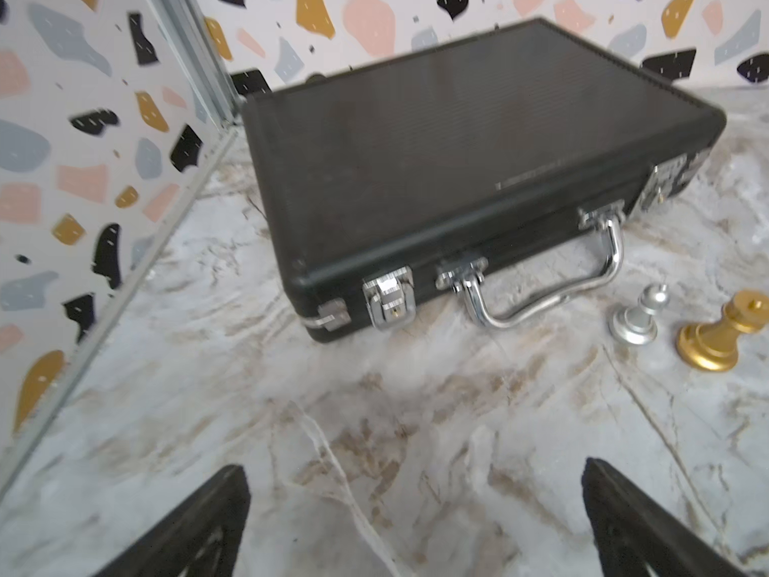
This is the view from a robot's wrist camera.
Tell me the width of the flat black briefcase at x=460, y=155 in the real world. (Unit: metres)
0.291 metres
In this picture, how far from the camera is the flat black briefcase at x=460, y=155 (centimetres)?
21.1 centimetres
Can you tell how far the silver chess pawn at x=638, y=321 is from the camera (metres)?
0.195 metres
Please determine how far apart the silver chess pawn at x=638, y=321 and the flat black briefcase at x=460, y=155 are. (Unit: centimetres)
13.9 centimetres
